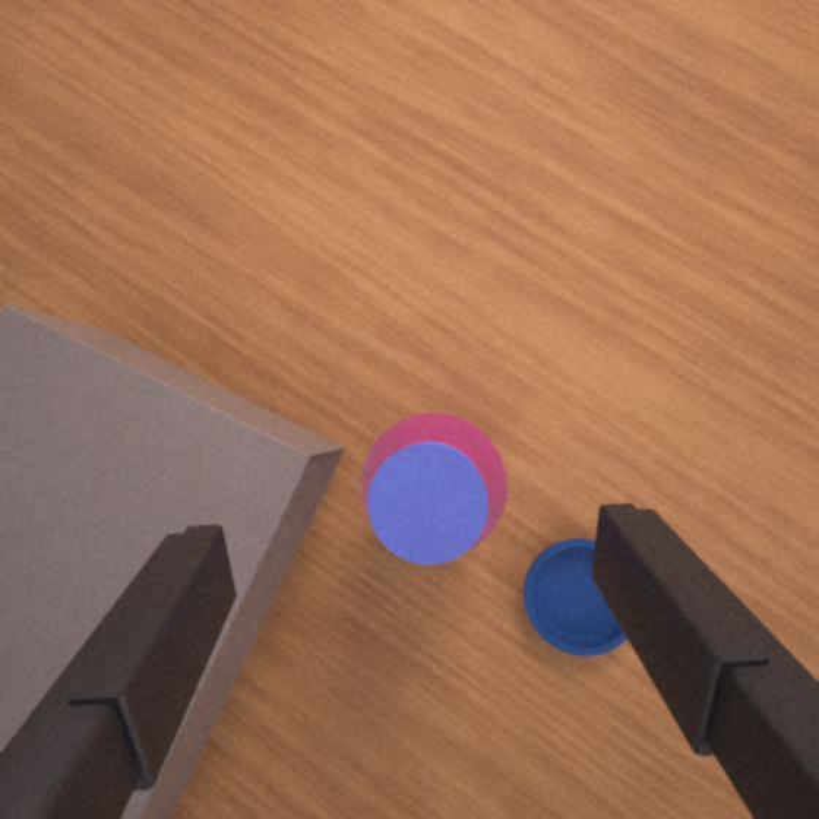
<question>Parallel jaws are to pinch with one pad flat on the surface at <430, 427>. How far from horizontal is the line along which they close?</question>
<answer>25°</answer>
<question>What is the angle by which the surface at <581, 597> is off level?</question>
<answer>0°</answer>
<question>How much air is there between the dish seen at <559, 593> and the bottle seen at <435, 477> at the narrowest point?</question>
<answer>3.7 centimeters</answer>
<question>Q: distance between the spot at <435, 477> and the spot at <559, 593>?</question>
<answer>13.9 centimeters</answer>
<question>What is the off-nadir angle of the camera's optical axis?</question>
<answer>6°</answer>
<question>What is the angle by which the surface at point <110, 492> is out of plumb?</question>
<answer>90°</answer>
